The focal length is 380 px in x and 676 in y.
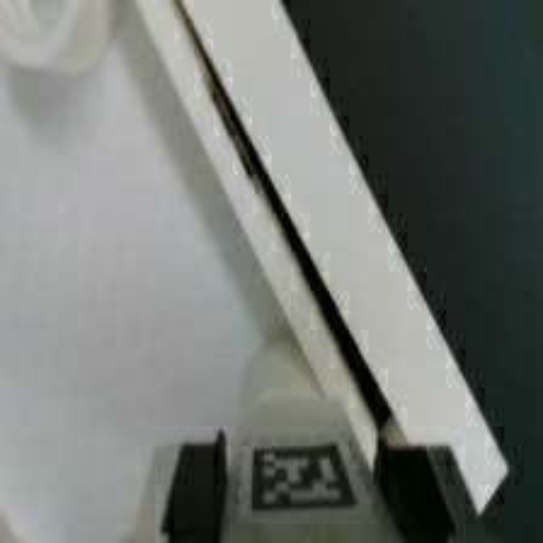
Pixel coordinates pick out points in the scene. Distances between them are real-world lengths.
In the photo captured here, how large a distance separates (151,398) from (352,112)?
0.314 feet

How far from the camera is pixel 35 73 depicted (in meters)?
0.13

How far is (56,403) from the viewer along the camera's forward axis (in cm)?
14.7

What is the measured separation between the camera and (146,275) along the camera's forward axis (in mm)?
140

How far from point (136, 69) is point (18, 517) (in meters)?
0.11

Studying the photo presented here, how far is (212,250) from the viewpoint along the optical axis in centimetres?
13.9

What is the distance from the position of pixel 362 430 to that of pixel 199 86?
76 mm

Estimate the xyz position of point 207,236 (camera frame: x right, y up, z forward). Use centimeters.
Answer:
(-2.5, 0.6, 13.9)

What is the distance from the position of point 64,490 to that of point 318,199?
0.396 feet

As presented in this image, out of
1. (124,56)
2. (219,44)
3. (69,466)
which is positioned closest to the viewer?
(219,44)

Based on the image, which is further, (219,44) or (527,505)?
(527,505)

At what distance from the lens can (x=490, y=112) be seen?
0.14 m

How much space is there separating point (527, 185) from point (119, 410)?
0.520 ft

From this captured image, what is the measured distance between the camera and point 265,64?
4.16 inches

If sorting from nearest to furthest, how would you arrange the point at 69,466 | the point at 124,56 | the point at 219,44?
1. the point at 219,44
2. the point at 124,56
3. the point at 69,466

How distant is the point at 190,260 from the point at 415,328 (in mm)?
78

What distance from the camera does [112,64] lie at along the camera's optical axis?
130 millimetres

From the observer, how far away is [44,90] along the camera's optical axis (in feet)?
0.43

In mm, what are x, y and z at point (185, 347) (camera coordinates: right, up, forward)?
(-34, -17, 144)

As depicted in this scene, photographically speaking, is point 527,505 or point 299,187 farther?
point 527,505

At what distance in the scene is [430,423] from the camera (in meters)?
0.12

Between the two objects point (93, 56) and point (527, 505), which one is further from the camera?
point (527, 505)

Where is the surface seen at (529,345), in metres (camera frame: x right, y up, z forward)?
(0.097, -0.017, 0.147)
